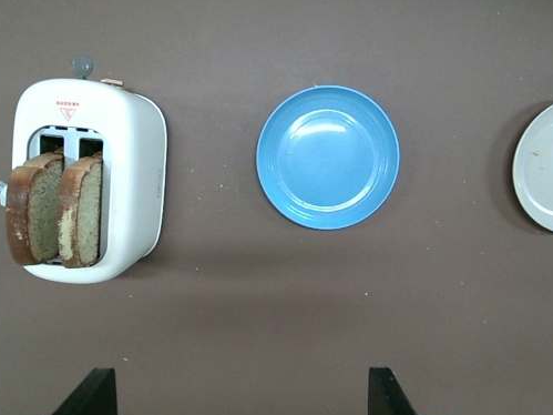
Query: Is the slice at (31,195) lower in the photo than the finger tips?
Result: No.
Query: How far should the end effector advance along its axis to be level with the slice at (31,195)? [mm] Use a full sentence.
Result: Measured along the approach axis, the fingertips are short of the slice at (31,195) by 237 millimetres.
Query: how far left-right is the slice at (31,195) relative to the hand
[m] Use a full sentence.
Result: To line the gripper up with the slice at (31,195), it needs to move 0.212 metres to the left.
